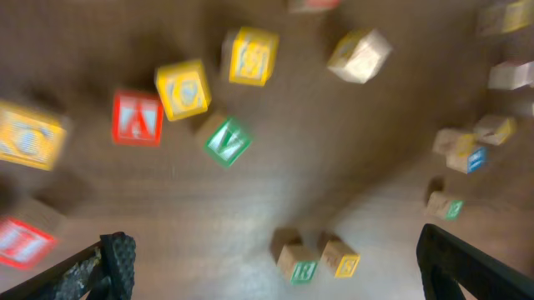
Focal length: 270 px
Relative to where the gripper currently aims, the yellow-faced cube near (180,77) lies 5.9 cm to the left and 3.6 cm up.
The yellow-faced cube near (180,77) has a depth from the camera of 18.4 cm.
